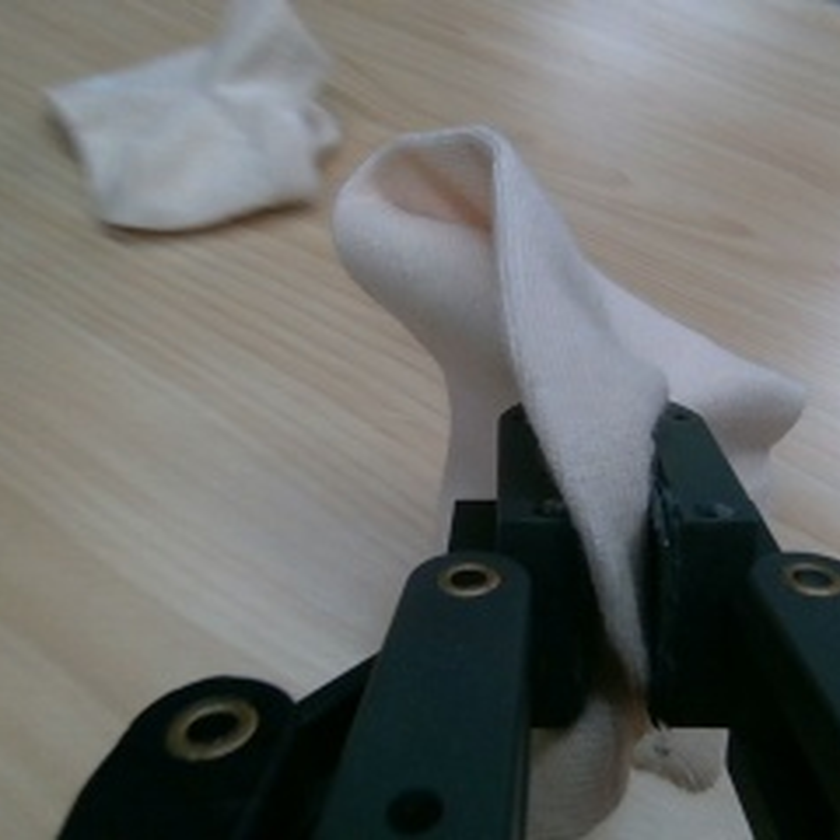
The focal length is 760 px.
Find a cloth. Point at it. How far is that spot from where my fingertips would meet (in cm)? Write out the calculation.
Where the fingertips would meet: pixel (594, 463), depth ≈ 11.2 cm
Cloth: pixel (204, 131), depth ≈ 24.3 cm
Ahead = object depth - fingertip depth = 24.3 - 11.2 = 13.1 cm
Right of the fingertips ≈ -11.4 cm
Down from the fingertips ≈ -9.9 cm
Straight-line distance = √(ahead² + right² + down²) = √(13.1² + (-11.4)² + (-9.9)²) = 20.0 cm
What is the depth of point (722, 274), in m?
0.254
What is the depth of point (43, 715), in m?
0.143
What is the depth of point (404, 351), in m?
0.214
